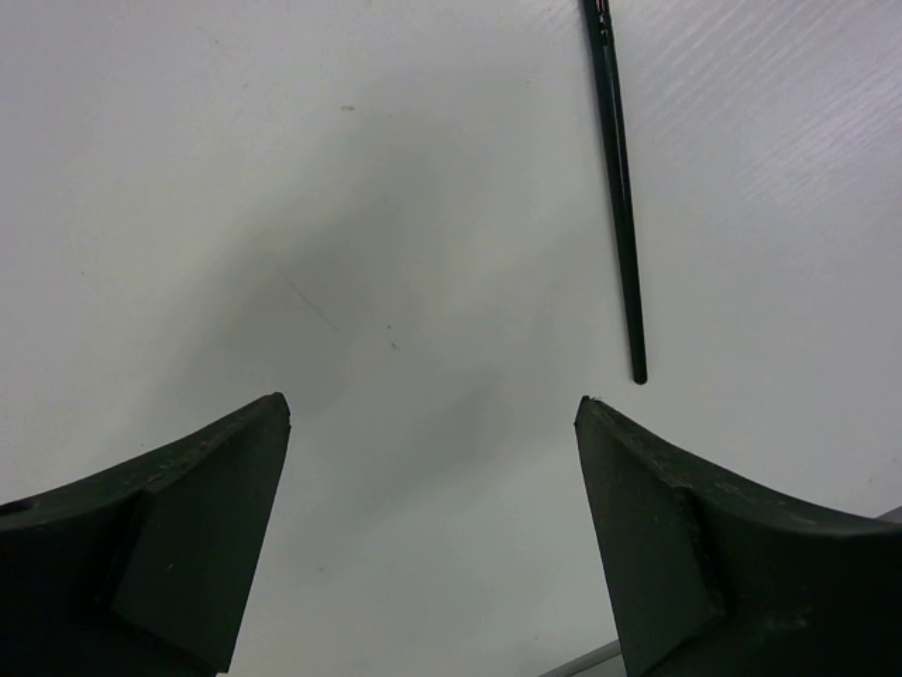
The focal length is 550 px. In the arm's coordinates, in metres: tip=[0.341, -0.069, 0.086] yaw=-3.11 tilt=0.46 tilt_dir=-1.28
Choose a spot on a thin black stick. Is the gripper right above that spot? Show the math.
Thin black stick: at (596, 45)
Spot straight below the gripper: (462, 304)
Error right in the picture ≈ 0.043 m
Error up in the picture ≈ 0.091 m
Picture right, in the arm's axes = (cos(yaw), sin(yaw)) = (cos(-3.11), sin(-3.11)) = (-1.000, -0.032)
Picture up, in the arm's axes = (-sin(yaw), cos(yaw)) = (0.032, -1.000)
Move = error right × picture right + error up × picture up = 0.043 × (-1.000, -0.032) + 0.091 × (0.032, -1.000) = (-0.040, -0.092) m
Goal = tip + move = (0.341, -0.069) + (-0.040, -0.092) = (0.301, -0.161) m
Distance to move = √((-0.040)² + (-0.092)²) = 0.100 m
Lined up (within 0.02 m)? 0.100 ≥ 0.02, so no
